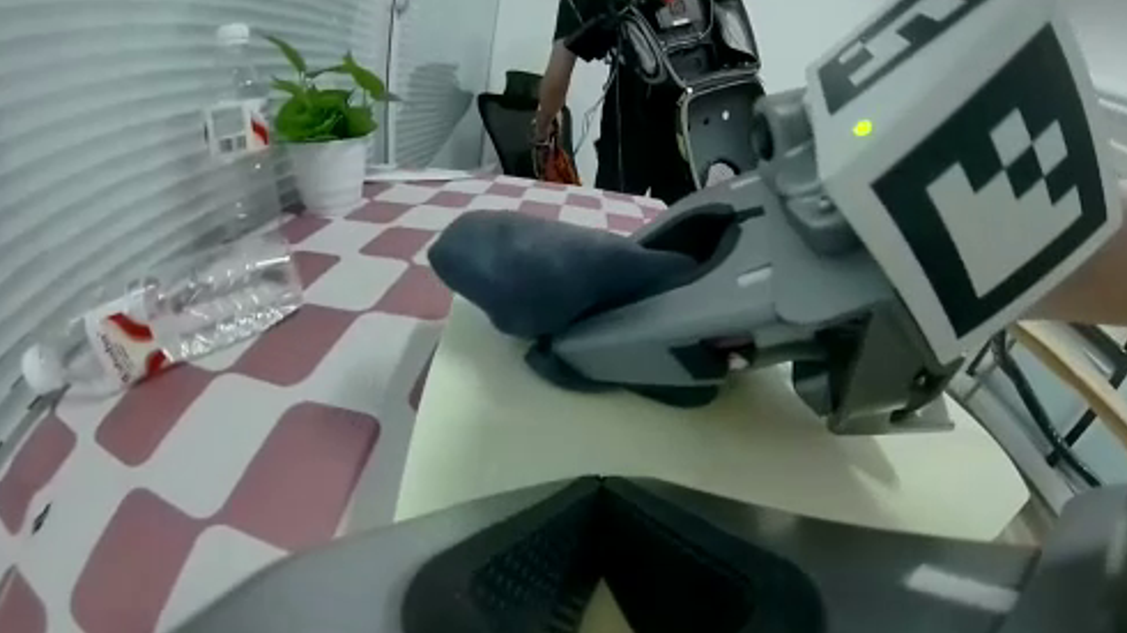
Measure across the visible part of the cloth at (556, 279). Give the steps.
Physical size ≈ 4.4 cm
Opposite edges: (545, 333), (568, 225)
Apparent size = √((568 − 545)² + (333 − 225)²) = 110 px
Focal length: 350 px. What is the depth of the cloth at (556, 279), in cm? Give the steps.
Depth = focal length × physical size ÷ apparent size = 350 × 4.4 ÷ 110 = 14.0 cm
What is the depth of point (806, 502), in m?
0.12
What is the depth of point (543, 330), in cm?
14.1
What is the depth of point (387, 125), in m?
0.64
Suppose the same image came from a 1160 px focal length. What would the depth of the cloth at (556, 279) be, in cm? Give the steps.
Depth = focal length × physical size ÷ apparent size = 1160 × 4.4 ÷ 110 = 46.4 cm
